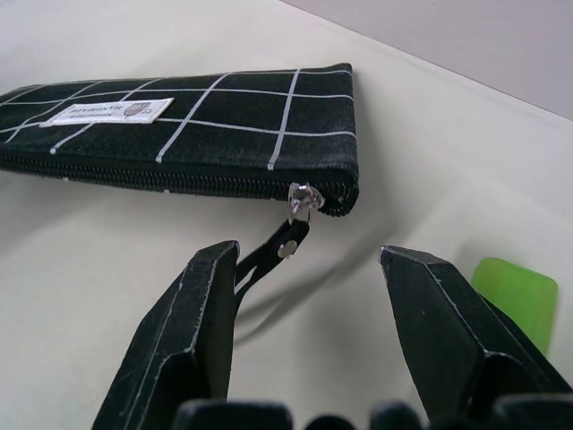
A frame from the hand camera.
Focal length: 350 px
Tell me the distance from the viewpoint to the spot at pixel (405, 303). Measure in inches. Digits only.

3.4

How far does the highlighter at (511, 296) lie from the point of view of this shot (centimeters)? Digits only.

11.9

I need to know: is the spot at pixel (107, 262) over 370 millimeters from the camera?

No

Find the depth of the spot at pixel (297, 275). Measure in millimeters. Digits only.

146

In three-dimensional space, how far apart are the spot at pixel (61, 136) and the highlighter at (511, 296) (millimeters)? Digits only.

186

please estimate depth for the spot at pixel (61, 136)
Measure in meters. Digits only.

0.149

